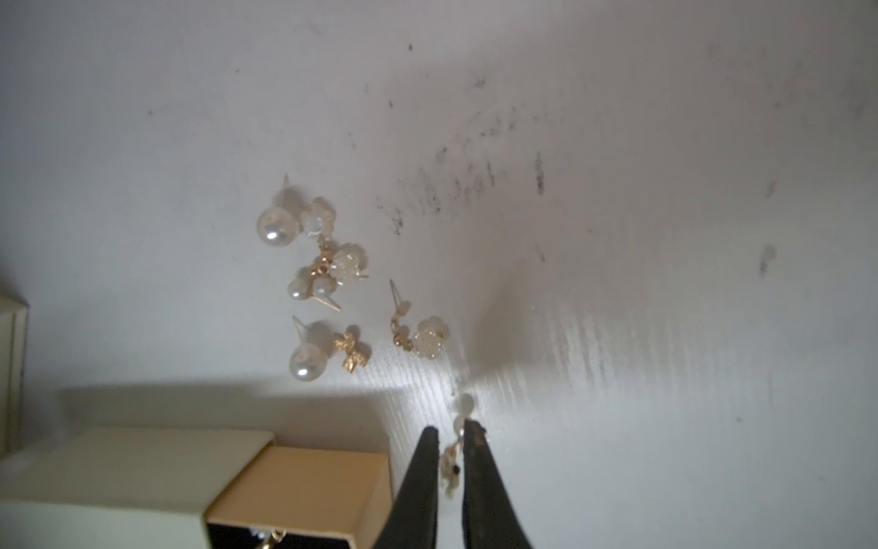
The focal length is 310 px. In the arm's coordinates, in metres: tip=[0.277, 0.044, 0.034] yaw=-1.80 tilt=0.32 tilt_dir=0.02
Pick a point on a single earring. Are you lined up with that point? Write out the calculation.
Single earring: at (451, 464)
Spot straight below the gripper: (447, 399)
Gap right in the image ≈ 0.001 m
Gap up in the image ≈ -0.026 m
Image right, in the arm's axes = (cos(yaw), sin(yaw)) = (cos(-1.80), sin(-1.80)) = (-0.227, -0.974)
Image up, in the arm's axes = (-sin(yaw), cos(yaw)) = (0.974, -0.227)
Move = gap right × image right + gap up × image up = 0.001 × (-0.227, -0.974) + (-0.026) × (0.974, -0.227) = (-0.026, 0.005) m
New position = tip + move = (0.277, 0.044) + (-0.026, 0.005) = (0.251, 0.049) m
Distance to move = √((-0.026)² + 0.005²) = 0.026 m
Lined up (within 0.02 m)? 0.026 ≥ 0.02, so no
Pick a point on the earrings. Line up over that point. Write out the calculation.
Earrings: at (328, 280)
Spot straight below the gripper: (447, 399)
Gap right in the image ≈ -0.044 m
Gap up in the image ≈ 0.044 m
Image right, in the arm's axes = (cos(yaw), sin(yaw)) = (cos(-1.80), sin(-1.80)) = (-0.227, -0.974)
Image up, in the arm's axes = (-sin(yaw), cos(yaw)) = (0.974, -0.227)
Move = gap right × image right + gap up × image up = -0.044 × (-0.227, -0.974) + 0.044 × (0.974, -0.227) = (0.053, 0.033) m
New position = tip + move = (0.277, 0.044) + (0.053, 0.033) = (0.330, 0.077) m
Distance to move = √(0.053² + 0.033²) = 0.062 m
Already lined up (within 0.02 m)? 0.062 ≥ 0.02, so no
